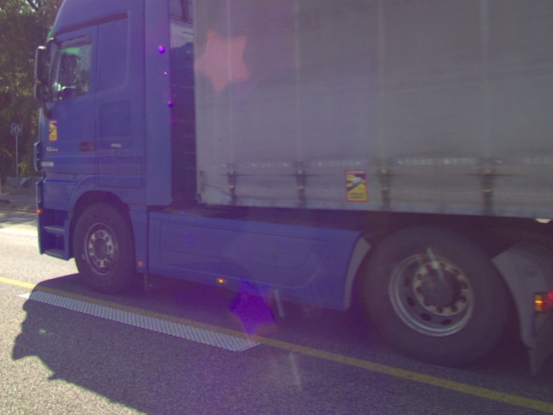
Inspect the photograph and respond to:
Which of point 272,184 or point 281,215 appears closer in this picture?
point 272,184

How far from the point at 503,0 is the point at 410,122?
3.14ft

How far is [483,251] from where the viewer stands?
4.13 metres

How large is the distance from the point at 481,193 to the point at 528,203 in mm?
272

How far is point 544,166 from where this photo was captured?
153 inches

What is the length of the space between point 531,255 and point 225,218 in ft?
7.87

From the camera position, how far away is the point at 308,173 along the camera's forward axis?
4.91 meters

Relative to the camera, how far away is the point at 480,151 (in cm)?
405

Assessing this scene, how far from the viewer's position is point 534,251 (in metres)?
4.04

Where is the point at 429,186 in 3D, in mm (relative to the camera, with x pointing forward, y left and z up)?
(4245, -1069, 163)

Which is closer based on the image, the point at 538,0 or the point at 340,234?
the point at 538,0

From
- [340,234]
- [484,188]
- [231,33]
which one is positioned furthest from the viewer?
[231,33]

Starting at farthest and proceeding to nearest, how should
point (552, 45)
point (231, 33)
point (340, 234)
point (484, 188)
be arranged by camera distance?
point (231, 33) → point (340, 234) → point (484, 188) → point (552, 45)

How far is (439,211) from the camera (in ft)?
13.9

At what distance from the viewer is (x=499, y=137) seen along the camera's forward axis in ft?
13.1

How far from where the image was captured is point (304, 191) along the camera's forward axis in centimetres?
486

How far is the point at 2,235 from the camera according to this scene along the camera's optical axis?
11387 millimetres

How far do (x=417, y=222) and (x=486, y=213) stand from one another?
3.60 ft

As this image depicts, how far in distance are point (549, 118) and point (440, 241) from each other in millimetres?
1044

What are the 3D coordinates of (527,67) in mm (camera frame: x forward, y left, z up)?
(3880, -1587, 895)

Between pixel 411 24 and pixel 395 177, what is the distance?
3.58ft

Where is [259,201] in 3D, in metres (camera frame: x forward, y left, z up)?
(4.93, 0.16, 0.06)
